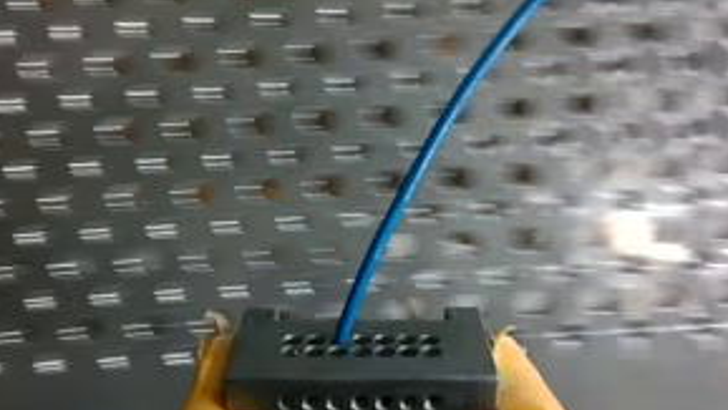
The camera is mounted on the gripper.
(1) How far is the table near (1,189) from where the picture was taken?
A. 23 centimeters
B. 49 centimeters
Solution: A. 23 centimeters
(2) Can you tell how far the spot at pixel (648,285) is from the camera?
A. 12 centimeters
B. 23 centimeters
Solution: B. 23 centimeters
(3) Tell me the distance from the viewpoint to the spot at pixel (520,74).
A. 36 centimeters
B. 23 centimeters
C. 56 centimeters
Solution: B. 23 centimeters
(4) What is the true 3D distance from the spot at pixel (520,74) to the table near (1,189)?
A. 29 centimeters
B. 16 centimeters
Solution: B. 16 centimeters
